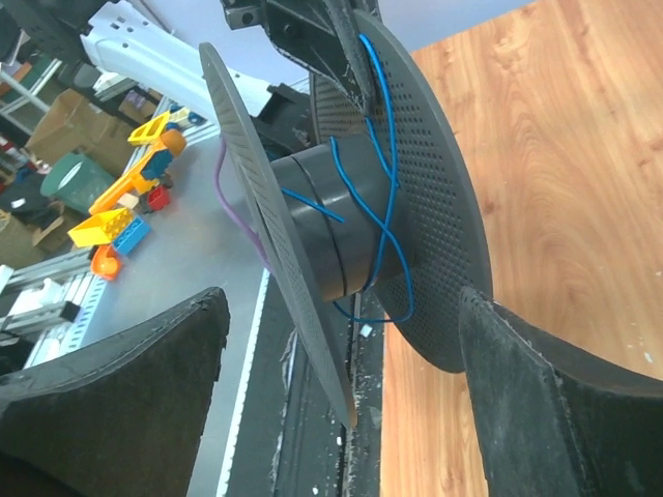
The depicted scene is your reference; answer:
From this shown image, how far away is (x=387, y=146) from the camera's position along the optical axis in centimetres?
19.7

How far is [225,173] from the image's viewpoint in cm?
75.1

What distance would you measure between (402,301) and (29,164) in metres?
4.488

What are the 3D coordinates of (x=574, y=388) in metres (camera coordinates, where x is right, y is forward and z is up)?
(0.036, 0.064, -0.021)

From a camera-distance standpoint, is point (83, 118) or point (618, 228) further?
point (83, 118)

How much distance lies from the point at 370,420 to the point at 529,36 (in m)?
0.512

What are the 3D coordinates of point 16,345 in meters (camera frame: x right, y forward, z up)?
(-0.564, 0.823, -0.174)

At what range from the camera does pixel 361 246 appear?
0.202 metres

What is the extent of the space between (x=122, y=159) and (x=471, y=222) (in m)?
3.389

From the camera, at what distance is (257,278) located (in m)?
0.563

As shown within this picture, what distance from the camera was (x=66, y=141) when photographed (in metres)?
2.999

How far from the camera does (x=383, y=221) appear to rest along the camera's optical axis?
0.201 meters

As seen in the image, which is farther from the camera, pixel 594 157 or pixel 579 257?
pixel 594 157

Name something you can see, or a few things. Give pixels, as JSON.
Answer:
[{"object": "thin blue cable", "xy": [393, 136]}]

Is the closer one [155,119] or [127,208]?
[127,208]

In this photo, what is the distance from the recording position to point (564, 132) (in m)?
0.451

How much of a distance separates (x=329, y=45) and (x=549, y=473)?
18.9 cm

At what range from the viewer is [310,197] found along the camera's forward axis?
0.199m
